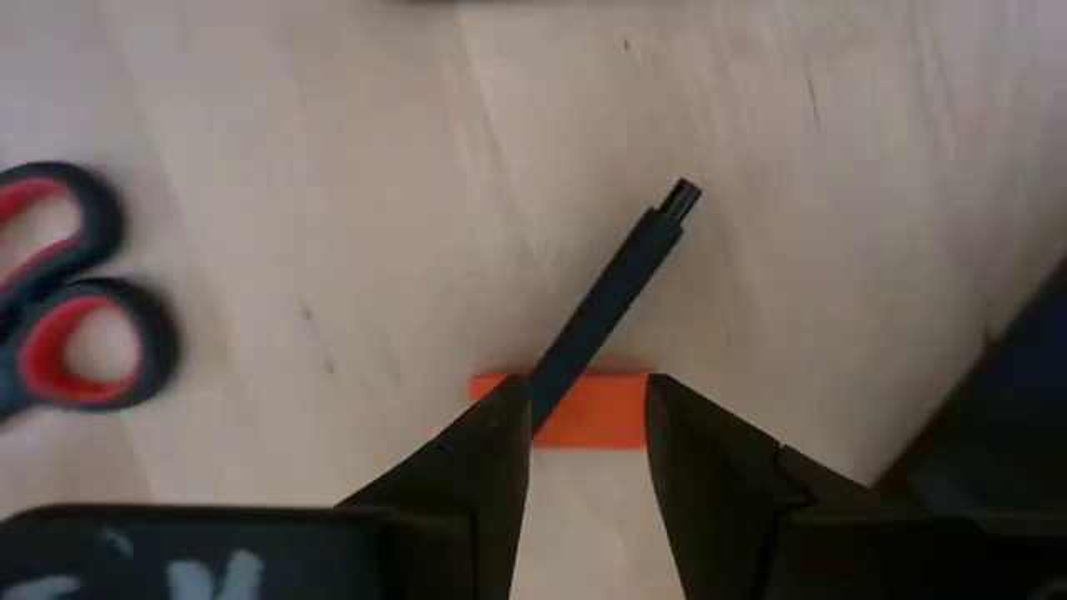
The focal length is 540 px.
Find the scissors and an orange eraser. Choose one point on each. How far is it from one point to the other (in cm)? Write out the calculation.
Scissors: at (45, 302), depth: about 15.2 cm
Orange eraser: at (597, 415), depth: about 13.5 cm
Offset across the image: about 15.7 cm
Depth offset = 15.2 - 13.5 = 1.7 cm
Distance = sqrt(offset across the image^2 + depth offset^2) = sqrt(15.7^2 + 1.7^2) = 15.8 cm
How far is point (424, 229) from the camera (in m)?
0.14
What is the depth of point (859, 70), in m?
0.12
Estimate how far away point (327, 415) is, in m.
0.15
